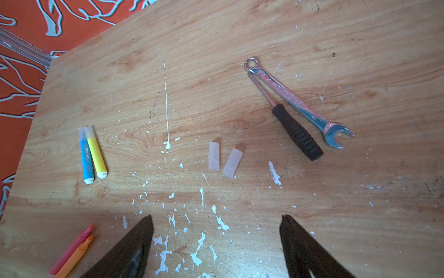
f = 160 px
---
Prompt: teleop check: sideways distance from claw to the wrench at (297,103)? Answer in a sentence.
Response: It's 11 cm right.

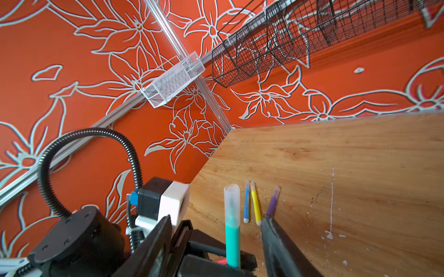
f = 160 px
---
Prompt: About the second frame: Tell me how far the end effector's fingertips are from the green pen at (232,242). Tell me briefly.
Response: Looks like 8 cm.

